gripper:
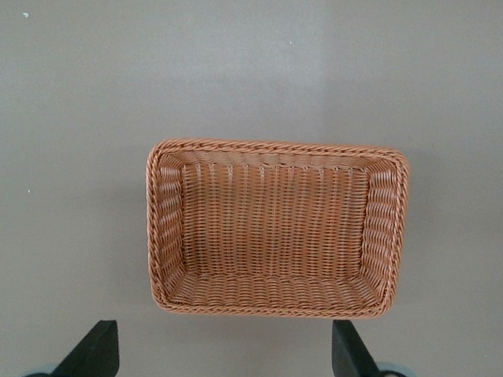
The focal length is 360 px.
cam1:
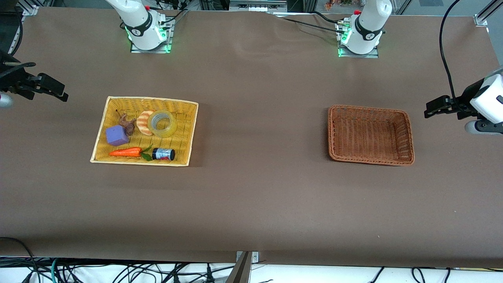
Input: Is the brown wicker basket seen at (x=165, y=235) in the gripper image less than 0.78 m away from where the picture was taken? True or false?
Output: true
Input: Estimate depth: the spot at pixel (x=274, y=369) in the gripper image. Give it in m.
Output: Depth: 0.590 m.
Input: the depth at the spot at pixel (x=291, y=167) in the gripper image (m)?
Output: It's roughly 0.519 m from the lens.
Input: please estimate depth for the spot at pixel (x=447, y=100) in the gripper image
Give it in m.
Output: Somewhere near 0.515 m.
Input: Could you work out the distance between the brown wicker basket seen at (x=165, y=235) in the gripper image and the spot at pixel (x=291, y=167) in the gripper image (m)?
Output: It's about 0.200 m.
